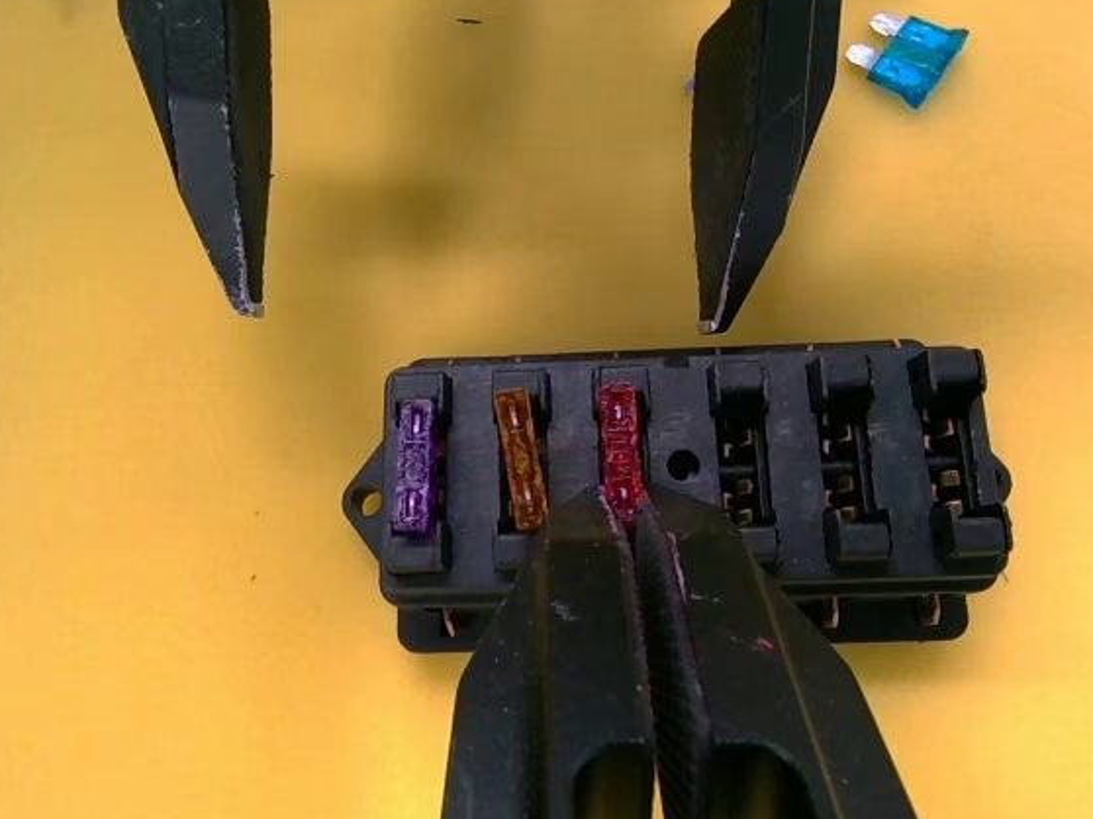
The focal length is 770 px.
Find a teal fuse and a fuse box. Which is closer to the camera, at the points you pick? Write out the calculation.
Teal fuse: at (913, 59), depth ≈ 15.0 cm
Fuse box: at (682, 414), depth ≈ 11.5 cm
Compare the depths: 11.5 < 15.0
Closer: fuse box
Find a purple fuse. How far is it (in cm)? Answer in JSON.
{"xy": [418, 467], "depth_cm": 11.3}
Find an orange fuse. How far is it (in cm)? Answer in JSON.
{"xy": [518, 459], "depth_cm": 11.2}
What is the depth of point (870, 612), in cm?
12.2
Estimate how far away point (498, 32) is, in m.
0.163
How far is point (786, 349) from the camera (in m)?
0.119
